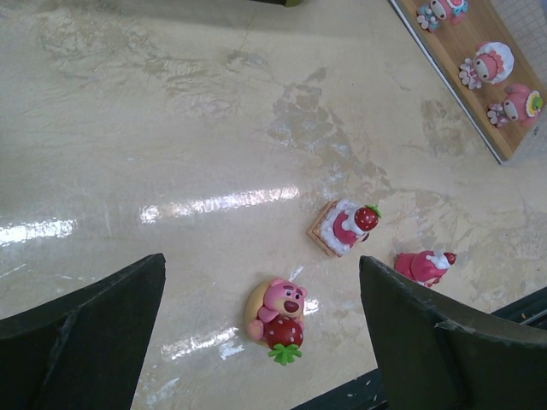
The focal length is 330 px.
Question: Of pixel (267,231) and pixel (79,333), which is a longer way from the camera?
Answer: Pixel (267,231).

Question: closest to cam between pixel (133,90) and pixel (40,308)?
Answer: Pixel (40,308).

Question: Check whether the distance from the camera to pixel (16,81) is below 50 cm.
Answer: Yes.

Question: Report the depth value at pixel (119,123).
Answer: About 29 cm.

